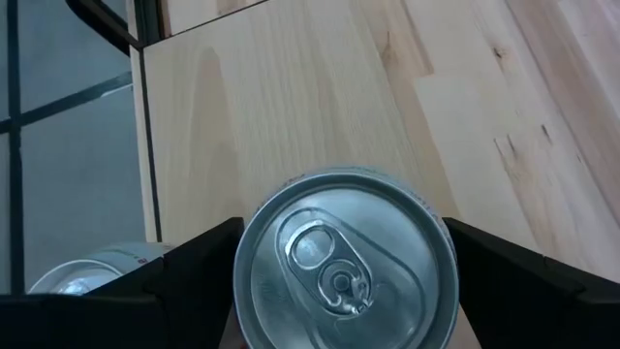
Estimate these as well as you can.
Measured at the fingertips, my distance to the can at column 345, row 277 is 1.0 inches.
